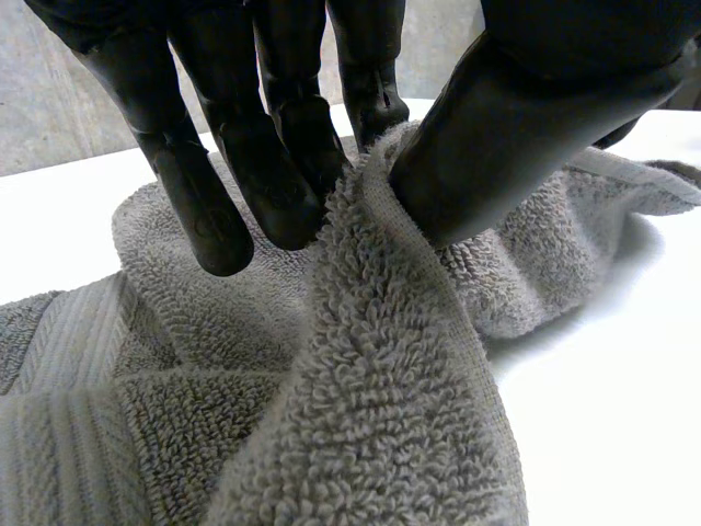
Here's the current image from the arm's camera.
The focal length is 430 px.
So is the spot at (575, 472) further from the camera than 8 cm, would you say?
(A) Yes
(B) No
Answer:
A
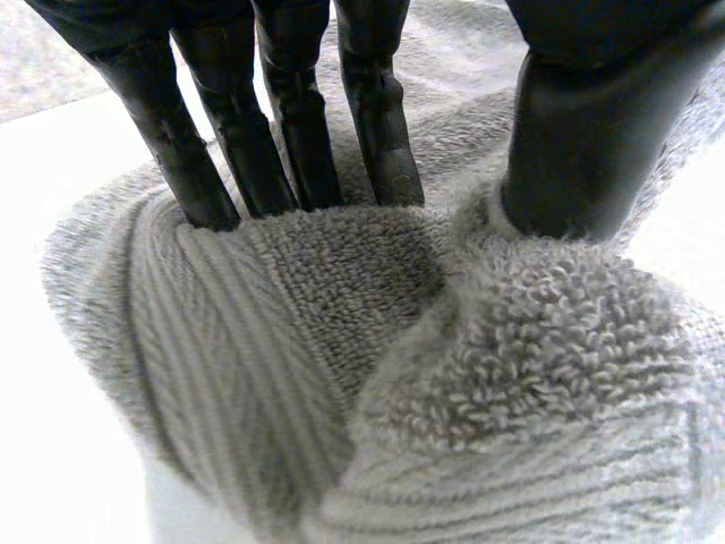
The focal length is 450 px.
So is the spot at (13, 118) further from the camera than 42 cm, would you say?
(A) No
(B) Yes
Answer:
B
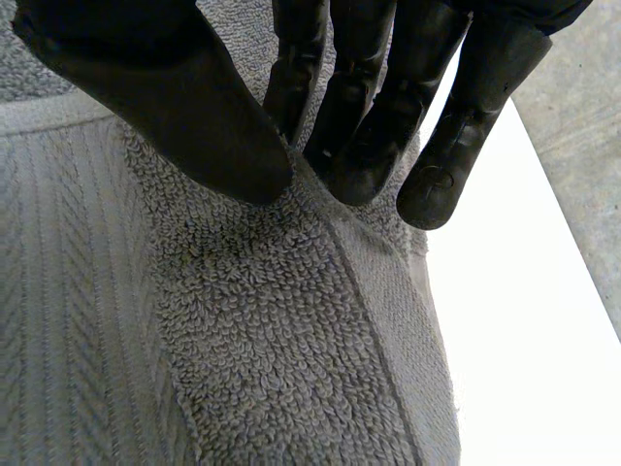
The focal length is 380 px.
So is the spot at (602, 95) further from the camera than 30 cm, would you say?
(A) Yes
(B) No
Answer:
A
